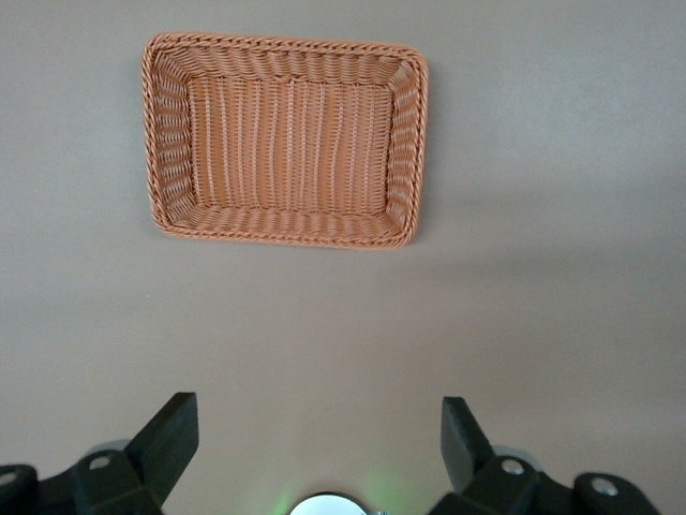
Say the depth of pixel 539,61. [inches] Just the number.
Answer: 21.4
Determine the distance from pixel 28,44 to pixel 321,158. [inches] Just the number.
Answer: 16.2
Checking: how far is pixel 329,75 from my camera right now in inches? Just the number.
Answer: 21.1
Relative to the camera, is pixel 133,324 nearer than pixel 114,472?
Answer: No
